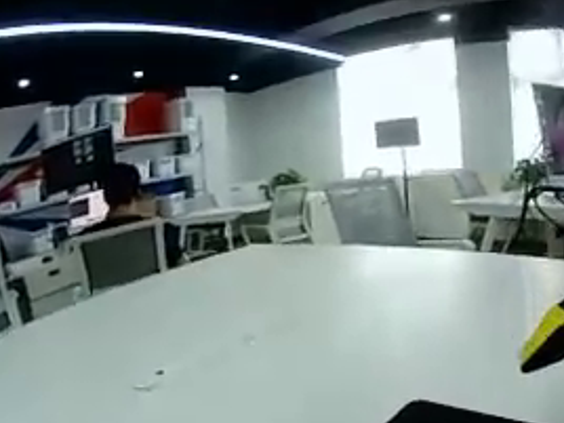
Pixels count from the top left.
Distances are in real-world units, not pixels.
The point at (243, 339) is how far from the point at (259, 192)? Roughly 396 cm in a straight line.
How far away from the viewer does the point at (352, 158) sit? 580 cm.
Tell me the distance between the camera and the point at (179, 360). It's 50 cm away.
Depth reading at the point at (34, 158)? Approximately 452 cm.
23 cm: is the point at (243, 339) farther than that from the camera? yes
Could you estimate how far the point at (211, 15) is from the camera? It's 454 cm away.
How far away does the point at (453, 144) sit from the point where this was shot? Estimated at 495 cm.
